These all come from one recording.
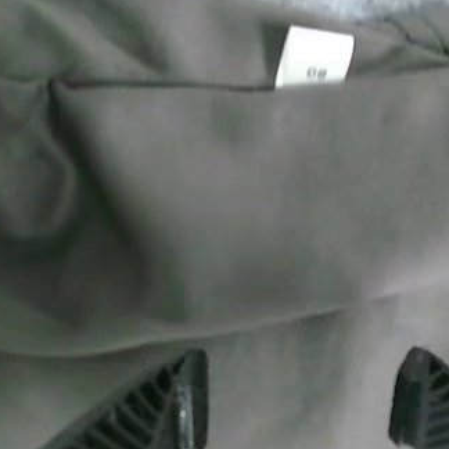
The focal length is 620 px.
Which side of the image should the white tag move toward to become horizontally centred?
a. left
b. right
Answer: a.
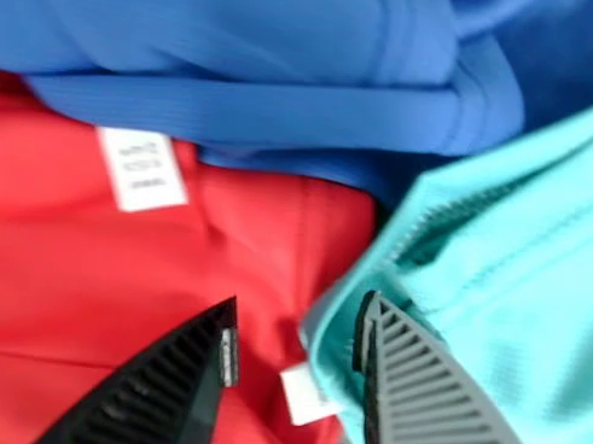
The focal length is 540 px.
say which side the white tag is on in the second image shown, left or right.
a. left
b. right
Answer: a.
